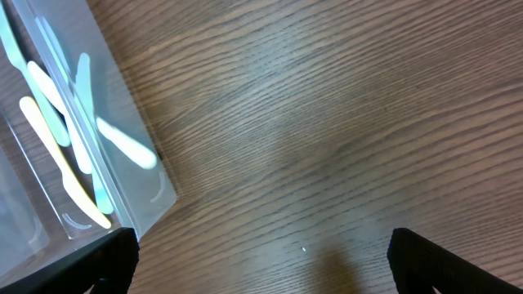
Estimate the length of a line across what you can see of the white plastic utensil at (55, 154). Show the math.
Actual span ≈ 16.7 cm
Edge pixels: (20, 98), (99, 224)
Apparent span = √((99 - 20)² + (224 - 98)²) = 149 px
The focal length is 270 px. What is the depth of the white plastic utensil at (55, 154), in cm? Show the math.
Distance from the camera = focal length × actual span / apparent span = 270 × 16.7 / 149 = 30.3 cm
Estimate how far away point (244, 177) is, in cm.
28.1
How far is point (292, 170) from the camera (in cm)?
27.1
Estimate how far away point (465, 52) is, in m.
0.230
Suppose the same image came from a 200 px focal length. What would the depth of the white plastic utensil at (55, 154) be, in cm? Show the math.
Distance from the camera = focal length × actual span / apparent span = 200 × 16.7 / 149 = 22.4 cm
